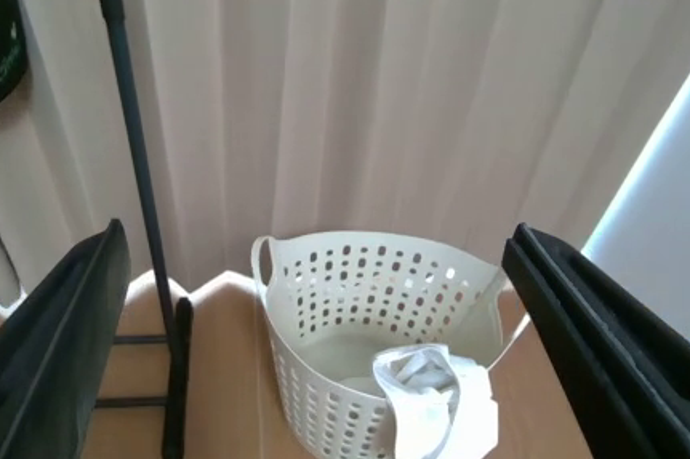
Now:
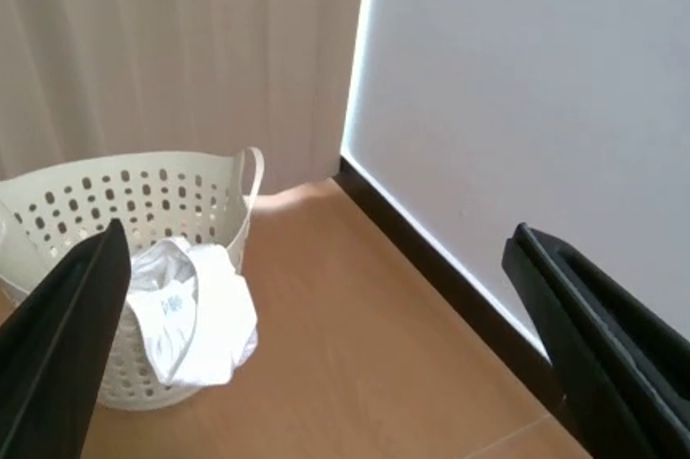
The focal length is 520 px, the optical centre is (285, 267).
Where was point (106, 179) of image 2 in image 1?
[364, 250]
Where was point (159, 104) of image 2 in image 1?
[419, 186]
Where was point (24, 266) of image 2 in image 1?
[282, 309]
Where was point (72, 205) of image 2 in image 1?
[328, 266]
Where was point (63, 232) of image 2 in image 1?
[312, 286]
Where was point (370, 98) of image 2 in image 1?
[627, 221]
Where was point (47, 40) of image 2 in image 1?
[348, 121]
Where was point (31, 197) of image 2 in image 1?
[300, 255]
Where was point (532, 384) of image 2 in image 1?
out of view
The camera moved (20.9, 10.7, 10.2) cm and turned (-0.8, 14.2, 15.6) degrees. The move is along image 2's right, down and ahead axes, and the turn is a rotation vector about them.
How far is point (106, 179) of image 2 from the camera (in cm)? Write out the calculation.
Same point in image 1: (364, 250)
Lens distortion: small
Corrected for the turn = (364, 250) rotated by (0.8, -14.2, -15.6) degrees = (228, 240)
Disparity in x = 228 - 106 = 122 px
Pixels from centre = 228 - 285 = -57 px
Depth = (focal length × move right - pixels from centre × move ahead) / disparity = (520 × 20.9 - (-57) × 10.2) / 122 = (10868 - (-581.4)) / 122 = 11449.4 / 122 = 93.8 cm
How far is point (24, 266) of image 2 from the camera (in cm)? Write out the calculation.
Same point in image 1: (282, 309)
Lens distortion: small
Corrected for the turn = (282, 309) rotated by (0.8, -14.2, -15.6) degrees = (163, 320)
Disparity in x = 163 - 24 = 139 px
Pixels from centre = 163 - 285 = -122 px
Depth = (focal length × move right - pixels from centre × move ahead) / disparity = (520 × 20.9 - (-122) × 10.2) / 139 = (10868 - (-1244.4)) / 139 = 12112.4 / 139 = 87.1 cm
